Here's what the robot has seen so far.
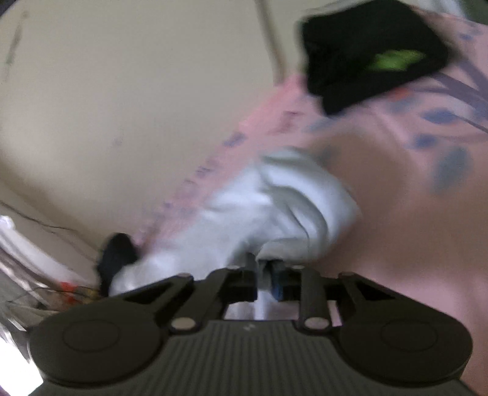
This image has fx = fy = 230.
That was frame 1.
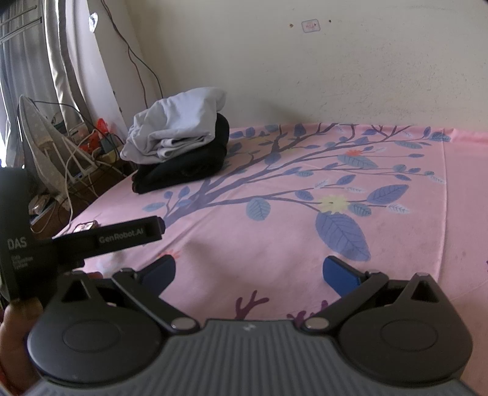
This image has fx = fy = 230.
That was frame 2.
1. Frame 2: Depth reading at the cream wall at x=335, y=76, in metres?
approx. 0.365 m
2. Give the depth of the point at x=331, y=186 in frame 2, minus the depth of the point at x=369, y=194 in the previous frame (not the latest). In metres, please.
0.097 m
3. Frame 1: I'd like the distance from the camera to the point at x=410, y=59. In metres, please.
approx. 0.161 m
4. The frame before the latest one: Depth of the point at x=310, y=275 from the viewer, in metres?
approx. 0.094 m
